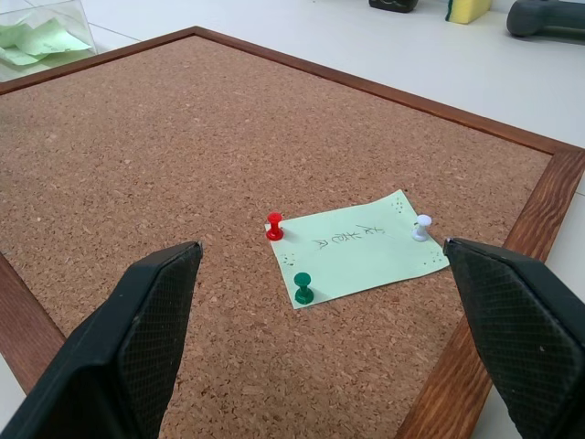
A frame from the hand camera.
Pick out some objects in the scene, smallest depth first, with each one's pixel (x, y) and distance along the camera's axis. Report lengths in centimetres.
- black plastic object: [527, 327]; 6.8 cm
- green push pin: [303, 294]; 14.9 cm
- green paper note: [344, 251]; 16.7 cm
- white push pin: [420, 233]; 17.3 cm
- red push pin: [275, 232]; 17.3 cm
- cork board: [105, 167]; 21.5 cm
- clear plastic container: [54, 33]; 35.8 cm
- green paper note: [51, 37]; 35.9 cm

